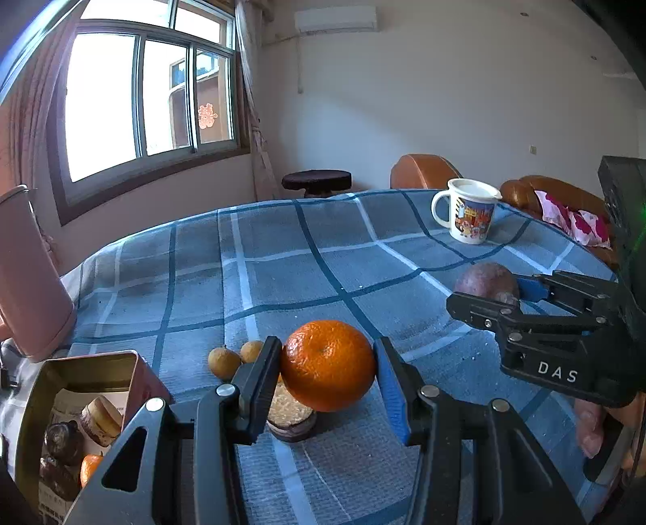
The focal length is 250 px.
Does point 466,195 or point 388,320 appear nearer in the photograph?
point 388,320

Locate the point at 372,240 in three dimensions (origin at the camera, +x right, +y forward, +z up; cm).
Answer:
(7.4, 38.0, 5.8)

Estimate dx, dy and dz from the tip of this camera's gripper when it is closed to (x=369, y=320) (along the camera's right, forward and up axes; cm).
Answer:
(4.3, 10.1, -0.5)

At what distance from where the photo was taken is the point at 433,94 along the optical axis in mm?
1708

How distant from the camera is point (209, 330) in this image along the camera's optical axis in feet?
0.735

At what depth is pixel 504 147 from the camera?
1.786 meters

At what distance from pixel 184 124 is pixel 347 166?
1574mm

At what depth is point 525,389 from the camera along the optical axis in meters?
0.138

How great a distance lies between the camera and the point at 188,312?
24.7 cm

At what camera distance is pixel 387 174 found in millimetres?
2261

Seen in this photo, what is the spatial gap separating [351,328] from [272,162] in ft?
8.704

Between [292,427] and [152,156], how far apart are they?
156.9cm

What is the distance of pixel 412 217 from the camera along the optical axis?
1.352 ft

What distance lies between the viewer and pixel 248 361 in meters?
0.174

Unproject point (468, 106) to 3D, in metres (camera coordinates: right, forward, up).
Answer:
(1.400, 1.674, 1.674)

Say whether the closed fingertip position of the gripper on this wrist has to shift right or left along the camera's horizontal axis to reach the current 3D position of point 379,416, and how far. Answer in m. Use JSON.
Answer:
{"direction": "right", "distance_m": 0.037}

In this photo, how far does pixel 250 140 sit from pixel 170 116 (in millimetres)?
961

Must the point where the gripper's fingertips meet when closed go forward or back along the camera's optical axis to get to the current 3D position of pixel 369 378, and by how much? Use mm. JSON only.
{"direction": "back", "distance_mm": 28}

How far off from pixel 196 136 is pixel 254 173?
84.7 cm

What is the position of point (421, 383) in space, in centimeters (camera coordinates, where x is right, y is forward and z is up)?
(3.5, 8.1, -3.9)

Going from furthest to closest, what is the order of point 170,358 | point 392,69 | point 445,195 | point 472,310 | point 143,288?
1. point 392,69
2. point 445,195
3. point 143,288
4. point 170,358
5. point 472,310

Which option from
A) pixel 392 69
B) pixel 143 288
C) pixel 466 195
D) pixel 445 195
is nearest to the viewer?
pixel 143 288

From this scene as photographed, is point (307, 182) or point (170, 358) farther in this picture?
point (307, 182)

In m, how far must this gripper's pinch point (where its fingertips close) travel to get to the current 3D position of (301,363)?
0.031

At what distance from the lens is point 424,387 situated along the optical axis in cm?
7.5

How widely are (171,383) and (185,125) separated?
6.100 feet

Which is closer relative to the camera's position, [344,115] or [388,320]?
[388,320]
